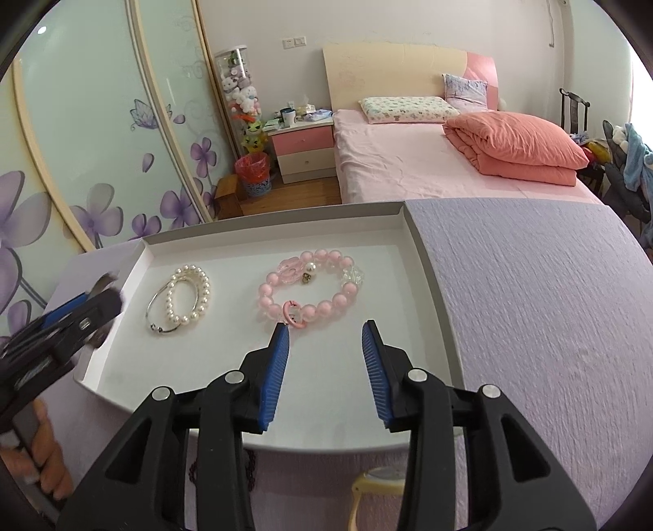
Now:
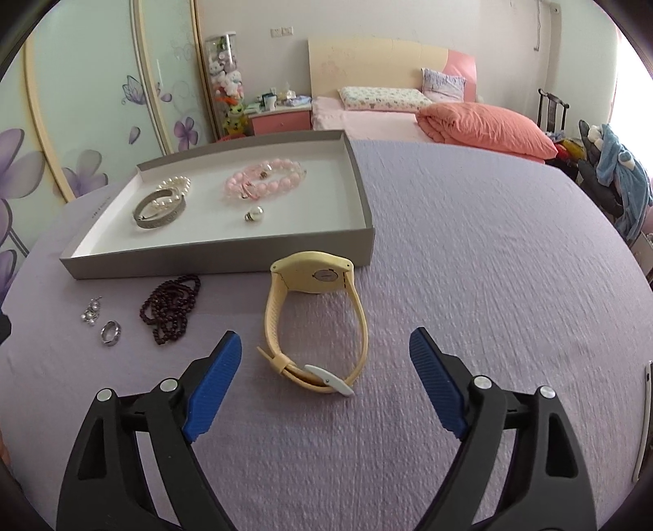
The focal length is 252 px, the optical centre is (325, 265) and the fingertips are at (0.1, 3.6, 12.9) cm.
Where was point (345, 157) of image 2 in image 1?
[408, 241]
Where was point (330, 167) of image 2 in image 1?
[390, 257]
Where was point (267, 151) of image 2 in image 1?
[307, 229]
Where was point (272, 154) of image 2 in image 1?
[313, 234]
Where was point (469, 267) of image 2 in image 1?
[545, 412]
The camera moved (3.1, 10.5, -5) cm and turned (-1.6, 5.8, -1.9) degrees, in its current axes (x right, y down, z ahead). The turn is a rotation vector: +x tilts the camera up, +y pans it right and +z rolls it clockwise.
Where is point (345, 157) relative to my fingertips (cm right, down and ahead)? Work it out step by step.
Match in image 1: (408, 241)
Lens distortion: too large to triangulate
Depth ≈ 26.8 cm
Right of the camera ≈ 2.3 cm
Down from the camera ≈ -12.3 cm
From the fingertips = (right, down, depth) - fingertips = (2.3, -12.3, 26.8) - (0.1, 3.6, 12.9) = (2.2, -15.9, 13.9) cm
Between the fingers? no
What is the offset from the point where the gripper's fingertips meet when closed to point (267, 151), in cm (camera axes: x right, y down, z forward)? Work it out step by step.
Match in image 1: (307, 229)
Lens distortion: too large to triangulate
Depth ≈ 30.1 cm
Right of the camera ≈ -7.6 cm
Down from the camera ≈ -14.9 cm
From the fingertips = (right, down, depth) - fingertips = (-7.6, -14.9, 30.1) - (0.1, 3.6, 12.9) = (-7.7, -18.5, 17.2) cm
Between the fingers? no
